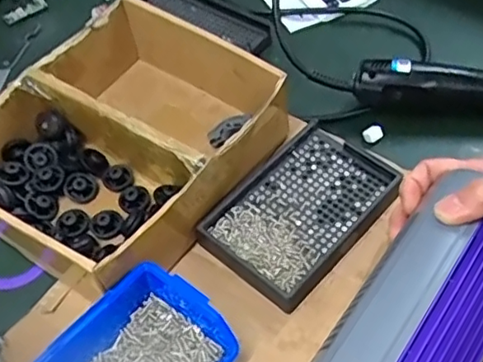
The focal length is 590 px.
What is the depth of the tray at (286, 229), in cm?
44.8
